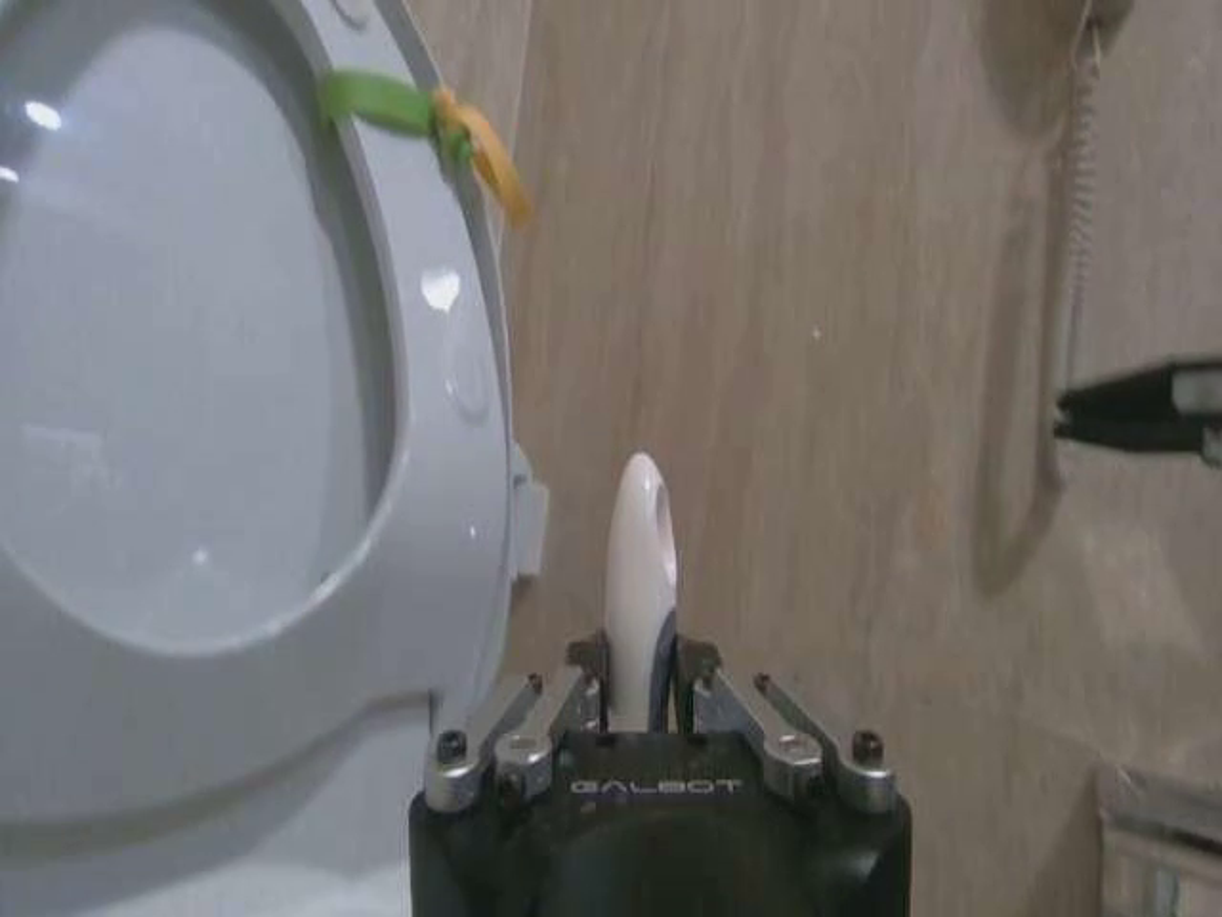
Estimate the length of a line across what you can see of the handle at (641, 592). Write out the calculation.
Actual span ≈ 2.3 cm
Edges: (605, 591), (675, 593)
Span in the image = √((675 - 605)² + (593 - 591)²) = 70 px
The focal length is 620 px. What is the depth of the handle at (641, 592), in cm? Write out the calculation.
Depth = focal length · actual span / span in the image = 620 · 2.3 / 70 = 20.4 cm
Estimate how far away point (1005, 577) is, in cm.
51.6
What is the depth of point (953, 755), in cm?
52.5
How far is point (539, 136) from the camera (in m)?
0.911
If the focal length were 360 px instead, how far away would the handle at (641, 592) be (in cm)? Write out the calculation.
Depth = focal length · actual span / span in the image = 360 · 2.3 / 70 = 11.8 cm
